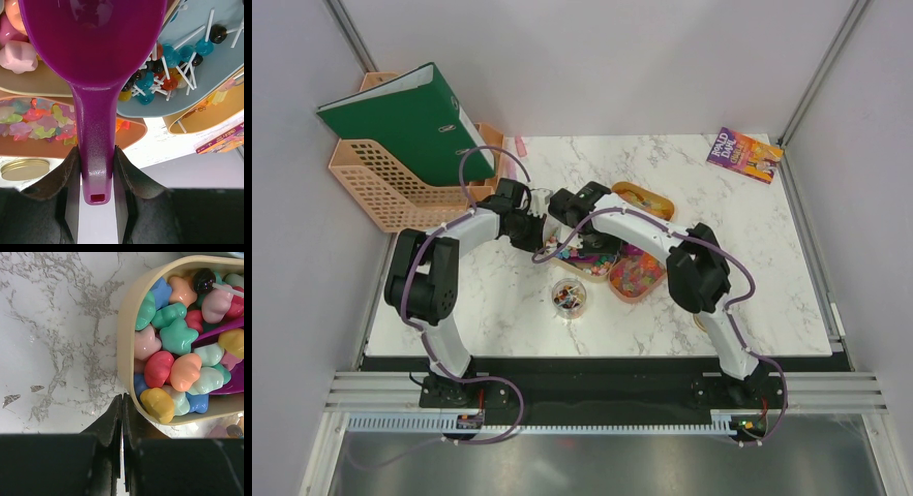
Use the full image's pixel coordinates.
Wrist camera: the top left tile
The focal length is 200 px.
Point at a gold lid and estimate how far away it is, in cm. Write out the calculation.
Location: (26, 169)
Opposite edges: (0, 171), (49, 167)
Size in the image = sqrt((49 - 0)^2 + (171 - 167)^2) = 49 px
True size: about 8.3 cm
Depth = focal length * true size / size in the image = 200 * 8.3 / 49 = 33.9 cm
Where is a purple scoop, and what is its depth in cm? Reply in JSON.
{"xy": [91, 41], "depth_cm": 8.5}
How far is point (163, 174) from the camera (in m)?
0.645
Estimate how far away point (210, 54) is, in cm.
18.6
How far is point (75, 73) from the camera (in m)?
0.083
